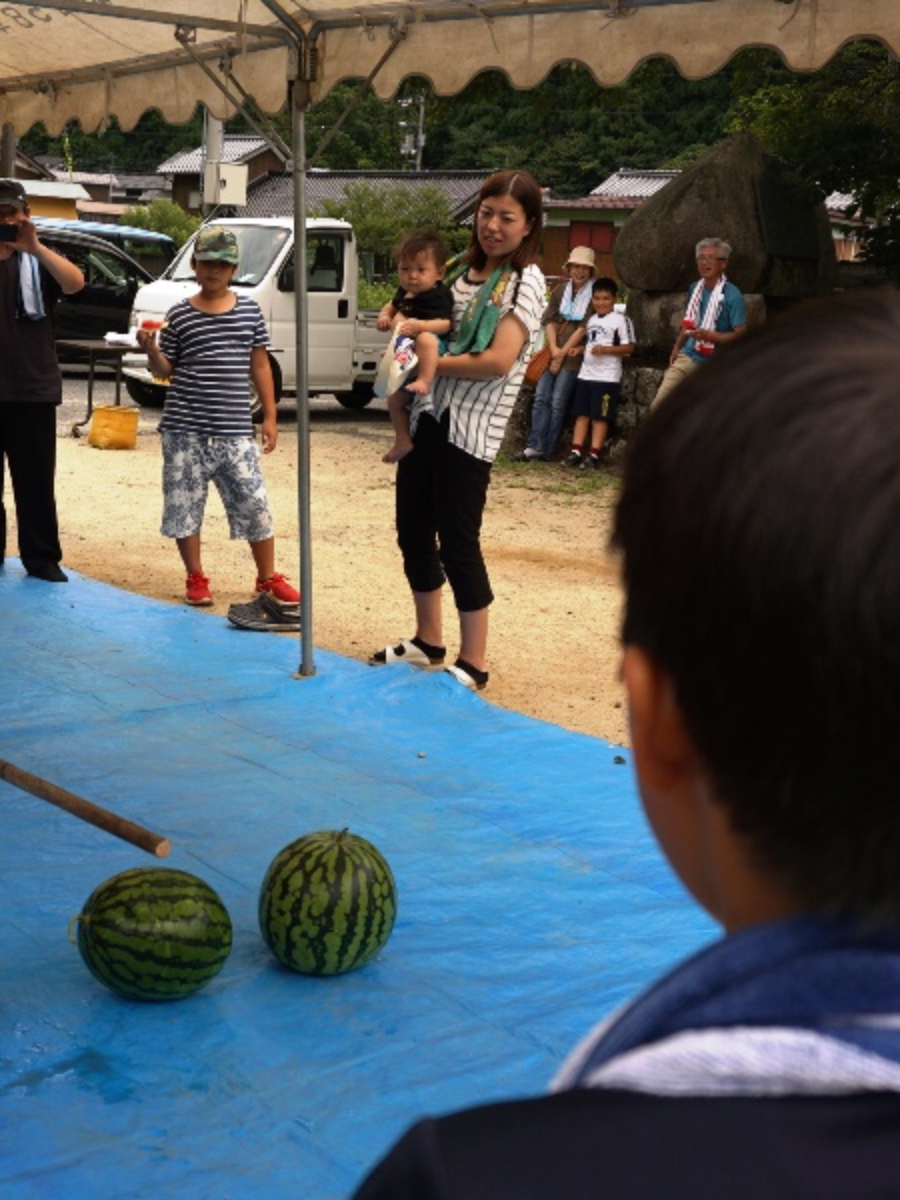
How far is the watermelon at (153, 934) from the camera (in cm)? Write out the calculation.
Opposite edges: (73, 934), (232, 934)
Physical span: about 32.6 cm
Span in pixels = 232 - 73 = 159 px
Focal length: about 1510 px
Distance = focal length * physical span / span in pixels = 1510 * 32.6 / 159 = 309.6 cm
